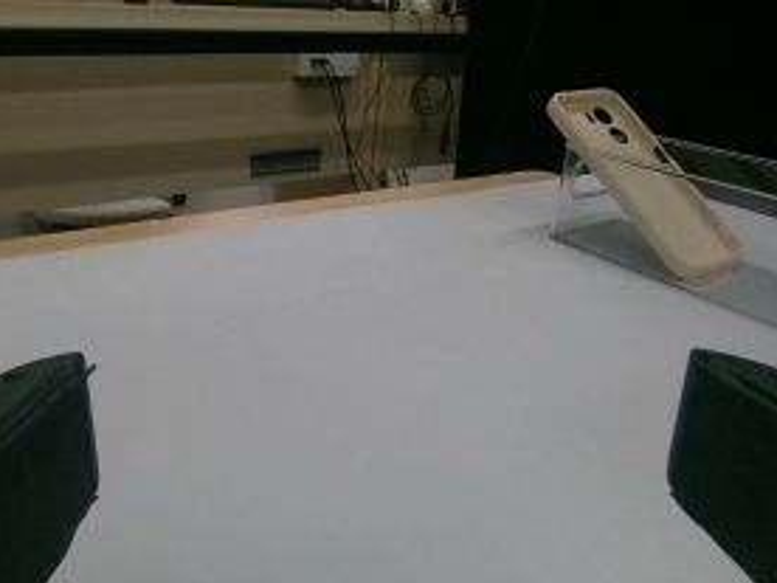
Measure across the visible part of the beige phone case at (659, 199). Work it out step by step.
Actual span ~ 17.3 cm
Opposite edges: (569, 90), (716, 268)
Apparent span = sqrt((716 - 569)**2 + (268 - 90)**2) = 231 px
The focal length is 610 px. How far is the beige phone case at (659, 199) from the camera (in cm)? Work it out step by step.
Distance = focal length * actual span / apparent span = 610 * 17.3 / 231 = 45.7 cm
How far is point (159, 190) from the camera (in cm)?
150.3
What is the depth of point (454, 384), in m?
0.295
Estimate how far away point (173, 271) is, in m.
0.400
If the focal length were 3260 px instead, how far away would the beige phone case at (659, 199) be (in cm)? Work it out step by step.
Distance = focal length * actual span / apparent span = 3260 * 17.3 / 231 = 244.1 cm
